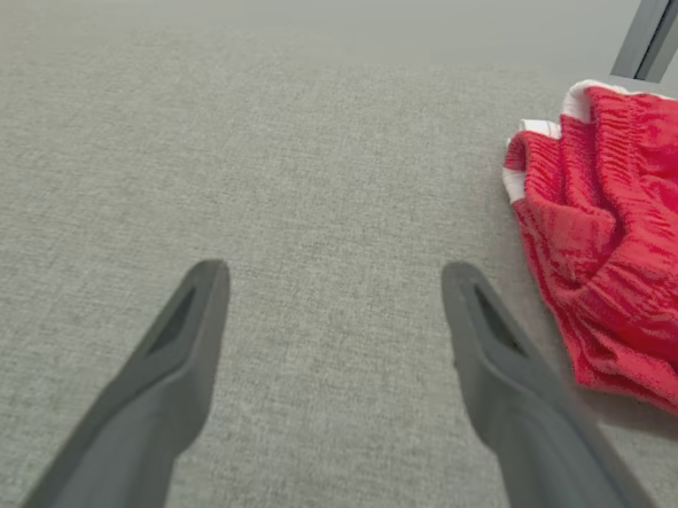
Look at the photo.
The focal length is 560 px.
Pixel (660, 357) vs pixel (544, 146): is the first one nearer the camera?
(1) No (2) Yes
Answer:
(2)
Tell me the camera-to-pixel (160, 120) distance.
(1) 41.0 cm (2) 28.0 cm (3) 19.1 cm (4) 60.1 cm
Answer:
(2)
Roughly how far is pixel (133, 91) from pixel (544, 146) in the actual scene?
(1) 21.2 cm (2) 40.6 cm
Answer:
(1)
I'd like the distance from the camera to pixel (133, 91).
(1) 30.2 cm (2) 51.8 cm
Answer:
(1)
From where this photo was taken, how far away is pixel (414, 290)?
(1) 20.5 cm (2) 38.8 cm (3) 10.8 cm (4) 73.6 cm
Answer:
(1)
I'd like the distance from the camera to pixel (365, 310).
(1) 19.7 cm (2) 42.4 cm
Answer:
(1)
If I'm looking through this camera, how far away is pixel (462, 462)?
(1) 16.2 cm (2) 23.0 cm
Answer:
(1)
